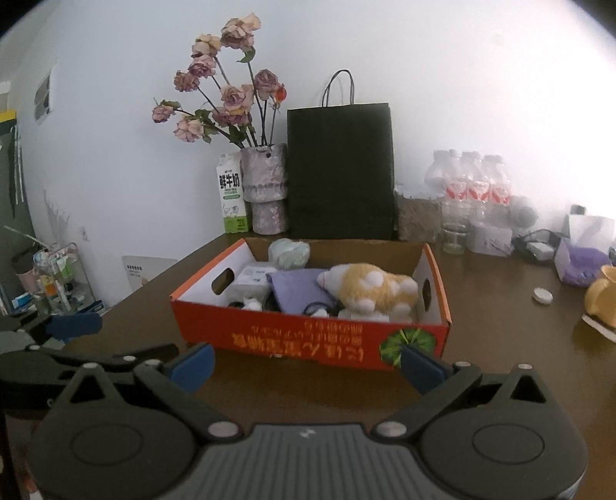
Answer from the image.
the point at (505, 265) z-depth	50.9 centimeters.
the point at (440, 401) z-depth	6.5 centimeters.
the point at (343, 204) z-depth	66.2 centimeters.
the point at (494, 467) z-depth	3.7 centimeters.
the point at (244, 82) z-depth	69.3 centimeters.
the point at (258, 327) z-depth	31.2 centimeters.
